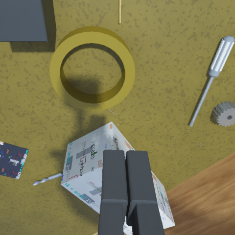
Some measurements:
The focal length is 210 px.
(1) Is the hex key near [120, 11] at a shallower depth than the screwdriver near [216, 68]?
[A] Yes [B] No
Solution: [A] Yes
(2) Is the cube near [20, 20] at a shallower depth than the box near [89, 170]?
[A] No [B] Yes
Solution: [B] Yes
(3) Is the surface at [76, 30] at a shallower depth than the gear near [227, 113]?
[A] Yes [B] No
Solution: [A] Yes
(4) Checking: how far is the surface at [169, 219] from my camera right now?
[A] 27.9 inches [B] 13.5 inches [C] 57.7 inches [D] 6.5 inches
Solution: [B] 13.5 inches
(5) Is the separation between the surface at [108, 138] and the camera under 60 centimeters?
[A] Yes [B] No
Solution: [A] Yes
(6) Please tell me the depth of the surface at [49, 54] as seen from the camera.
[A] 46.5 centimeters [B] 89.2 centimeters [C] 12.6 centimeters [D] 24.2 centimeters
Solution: [D] 24.2 centimeters
